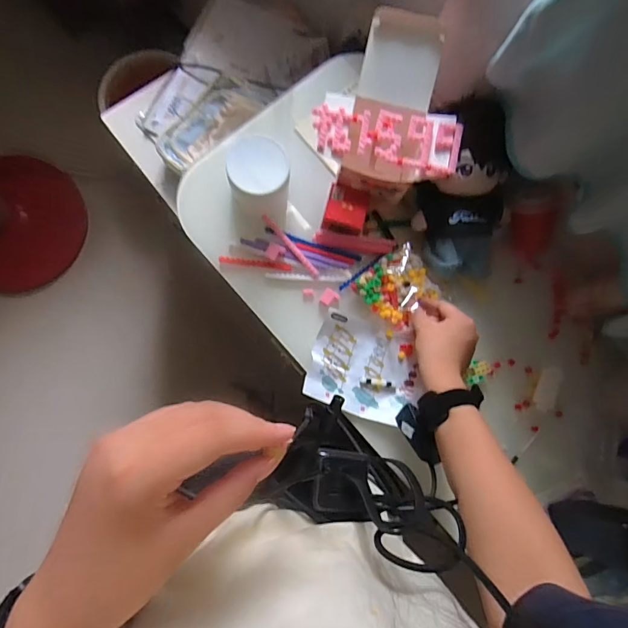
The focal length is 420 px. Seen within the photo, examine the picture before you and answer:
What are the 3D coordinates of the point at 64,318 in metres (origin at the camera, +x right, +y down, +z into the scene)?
(-0.836, 0.015, 1.397)

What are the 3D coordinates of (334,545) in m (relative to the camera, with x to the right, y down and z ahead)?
(0.015, 0.170, 0.306)

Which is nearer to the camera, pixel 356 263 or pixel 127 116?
pixel 356 263

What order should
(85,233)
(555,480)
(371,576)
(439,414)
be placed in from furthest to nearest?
1. (85,233)
2. (555,480)
3. (439,414)
4. (371,576)

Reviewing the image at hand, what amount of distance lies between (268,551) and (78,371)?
1396mm

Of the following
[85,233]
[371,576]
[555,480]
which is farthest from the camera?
[85,233]

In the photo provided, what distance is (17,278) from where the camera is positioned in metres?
1.295

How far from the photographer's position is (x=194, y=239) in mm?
560

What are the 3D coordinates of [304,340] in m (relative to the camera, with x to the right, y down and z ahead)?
(-0.013, 0.036, 0.554)

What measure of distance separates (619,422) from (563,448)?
76 mm

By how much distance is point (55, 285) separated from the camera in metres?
1.361

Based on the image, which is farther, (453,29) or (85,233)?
(85,233)

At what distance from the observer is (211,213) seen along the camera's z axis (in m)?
0.564

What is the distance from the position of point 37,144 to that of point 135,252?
1.551 feet

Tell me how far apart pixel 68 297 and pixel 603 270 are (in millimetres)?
1460

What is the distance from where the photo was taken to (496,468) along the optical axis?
37.9 centimetres

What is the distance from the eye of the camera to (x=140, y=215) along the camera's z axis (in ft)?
4.448

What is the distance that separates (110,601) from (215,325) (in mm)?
1290

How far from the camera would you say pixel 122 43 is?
128.9cm

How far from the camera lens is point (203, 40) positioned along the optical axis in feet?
2.486

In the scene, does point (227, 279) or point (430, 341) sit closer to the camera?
point (430, 341)

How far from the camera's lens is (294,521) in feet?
1.077

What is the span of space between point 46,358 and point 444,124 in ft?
4.748
